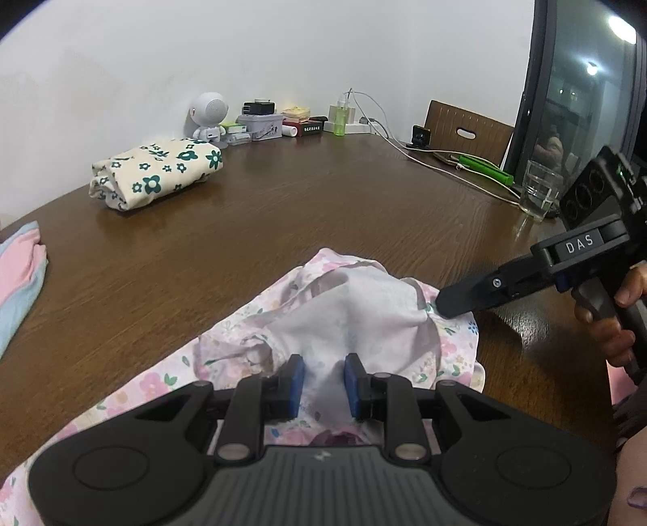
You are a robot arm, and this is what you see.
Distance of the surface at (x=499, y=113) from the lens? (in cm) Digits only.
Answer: 116.7
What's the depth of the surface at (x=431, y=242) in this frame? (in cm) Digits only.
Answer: 32.5
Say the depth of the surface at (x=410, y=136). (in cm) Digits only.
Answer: 144.6
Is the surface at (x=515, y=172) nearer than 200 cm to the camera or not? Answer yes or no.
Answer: Yes
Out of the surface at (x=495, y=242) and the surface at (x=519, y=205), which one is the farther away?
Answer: surface at (x=519, y=205)
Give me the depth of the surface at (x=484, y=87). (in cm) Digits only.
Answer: 112.6
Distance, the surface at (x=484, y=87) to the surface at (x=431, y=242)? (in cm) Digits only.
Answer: 146.5
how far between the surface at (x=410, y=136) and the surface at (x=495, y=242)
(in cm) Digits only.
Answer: 136.4
